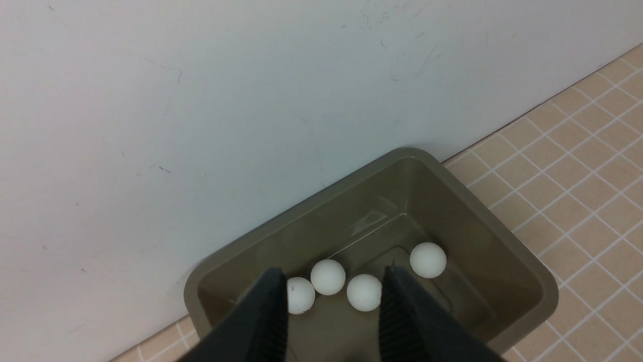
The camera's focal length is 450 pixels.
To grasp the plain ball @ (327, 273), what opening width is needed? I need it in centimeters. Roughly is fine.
It's about 4 cm across.

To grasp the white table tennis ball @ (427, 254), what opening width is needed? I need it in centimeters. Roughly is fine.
It's about 4 cm across.

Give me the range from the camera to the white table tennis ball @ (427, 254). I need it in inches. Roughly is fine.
20 in from the camera.

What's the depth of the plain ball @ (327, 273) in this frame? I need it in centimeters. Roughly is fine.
About 50 cm.

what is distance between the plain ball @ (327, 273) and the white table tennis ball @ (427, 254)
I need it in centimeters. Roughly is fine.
It comes to 11 cm.

